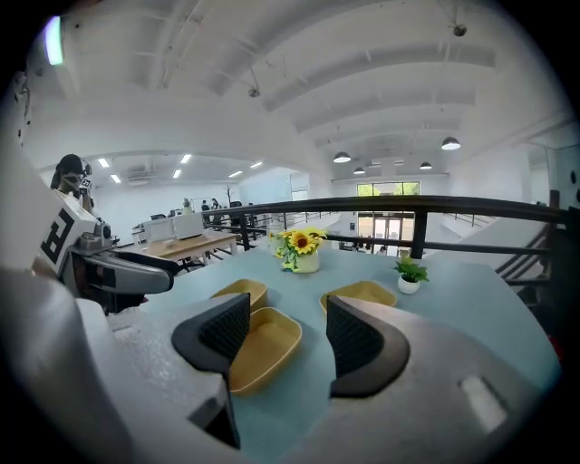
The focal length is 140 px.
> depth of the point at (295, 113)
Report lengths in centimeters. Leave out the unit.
325.5
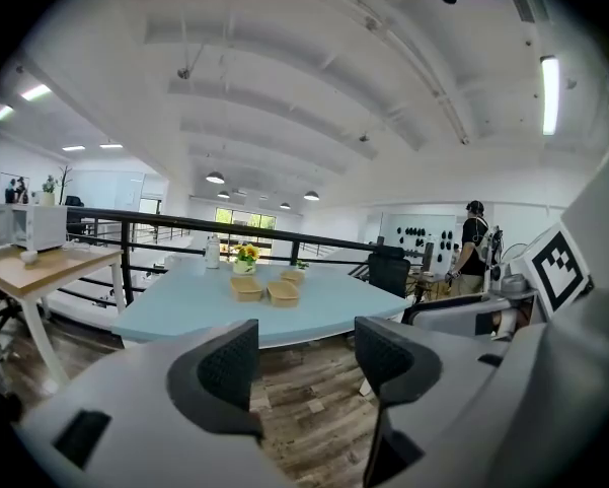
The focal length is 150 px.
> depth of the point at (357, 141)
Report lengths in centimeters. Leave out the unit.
358.7
